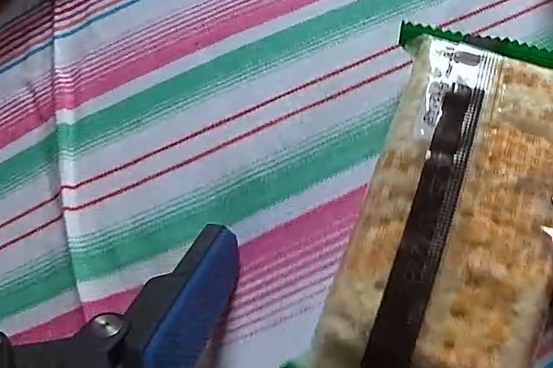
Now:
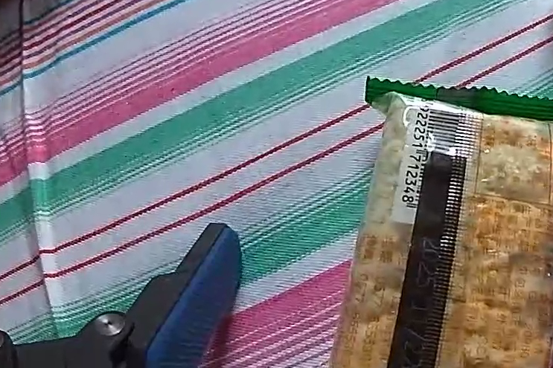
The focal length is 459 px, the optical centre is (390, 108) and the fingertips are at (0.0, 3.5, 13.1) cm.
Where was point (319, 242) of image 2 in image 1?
[330, 172]
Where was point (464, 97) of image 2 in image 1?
[485, 42]
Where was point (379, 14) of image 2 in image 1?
out of view
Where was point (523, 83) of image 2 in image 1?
[524, 38]
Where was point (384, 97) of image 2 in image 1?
[416, 39]
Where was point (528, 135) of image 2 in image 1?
[543, 79]
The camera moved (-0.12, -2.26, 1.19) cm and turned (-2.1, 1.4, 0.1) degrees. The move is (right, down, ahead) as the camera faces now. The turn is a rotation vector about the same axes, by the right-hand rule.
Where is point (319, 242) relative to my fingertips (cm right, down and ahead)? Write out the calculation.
In image 1: (330, 172)
Lens distortion: small
Without the rotation = (330, 172) rotated by (2.1, -1.4, -0.1) degrees = (319, 155)
Shift in y = 155 − 242 = -87 px
Pixels from centre = 155 − 108 = 47 px
Depth = (focal length × move down − pixels from centre × move ahead) ÷ shift = (459 × (-2.26) − 47 × 1.19) ÷ (-87) = (-1037.34 − 55.93) ÷ (-87) = -1093.27 ÷ (-87) = 12.6 cm
Right of the camera = (x − centre x) × depth ÷ focal length = (319 − 390) × 12.6 ÷ 459 = -1.9 cm
Down from the camera = (y − centre y) × depth ÷ focal length = (242 − 108) × 12.6 ÷ 459 = 3.7 cm
Offset = (right, down, depth) − fingertips = (-1.9, 3.7, 12.6) − (0.0, 3.5, 13.1) = (-1.9, 0.2, -0.5) cm
Would the fingertips close on that exact spot? maybe
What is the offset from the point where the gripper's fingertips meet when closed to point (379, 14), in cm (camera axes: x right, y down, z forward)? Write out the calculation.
In image 1: out of view, so can't triangulate
Estimated depth ≈ 15.6 cm
Right of the camera = (x − centre x) × depth ÷ focal length = (379 − 390) × 15.6 ÷ 459 = -0.4 cm
Down from the camera = (y − centre y) × depth ÷ focal length = (14 − 108) × 15.6 ÷ 459 = -3.2 cm
Offset = (right, down, depth) − fingertips = (-0.4, -3.2, 15.6) − (0.0, 3.5, 13.1) = (-0.4, -6.7, 2.5) cm
Would the fingertips close on that exact spot? no
